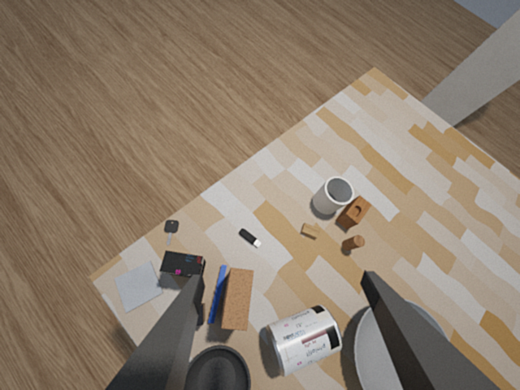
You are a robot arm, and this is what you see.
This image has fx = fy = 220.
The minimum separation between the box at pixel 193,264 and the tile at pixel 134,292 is 2.2 cm.
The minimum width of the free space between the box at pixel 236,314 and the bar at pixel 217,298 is 0.6 cm.
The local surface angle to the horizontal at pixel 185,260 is 0 deg.
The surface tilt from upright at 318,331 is 76 deg.
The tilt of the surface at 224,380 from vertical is 90 deg.
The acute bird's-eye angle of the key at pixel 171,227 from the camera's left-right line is 88 deg.
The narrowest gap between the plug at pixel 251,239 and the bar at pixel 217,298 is 6.4 cm.
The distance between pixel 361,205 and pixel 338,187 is 6.3 cm.
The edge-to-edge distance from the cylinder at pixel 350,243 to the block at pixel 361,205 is 2.4 cm.
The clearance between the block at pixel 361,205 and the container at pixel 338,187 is 1.1 cm.
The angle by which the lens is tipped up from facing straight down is 25 deg.
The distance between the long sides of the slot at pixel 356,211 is 1.7 cm.
